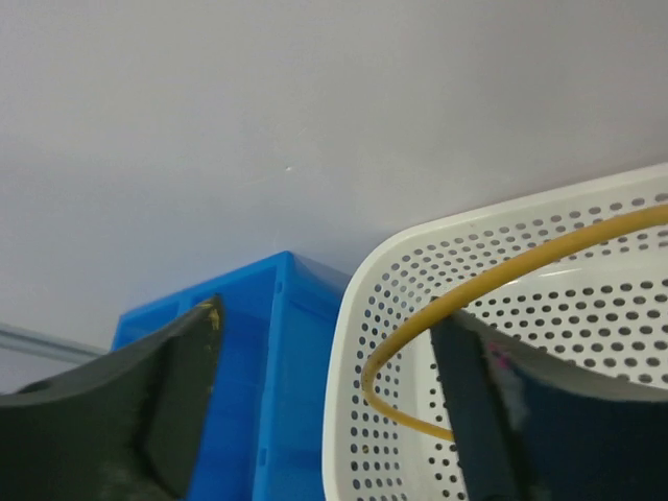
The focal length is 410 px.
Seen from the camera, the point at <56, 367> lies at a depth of 672 millimetres.
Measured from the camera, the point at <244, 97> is 229 millimetres away.
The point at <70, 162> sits 286 millimetres from the camera.
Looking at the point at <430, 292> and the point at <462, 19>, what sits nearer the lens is the point at <462, 19>.
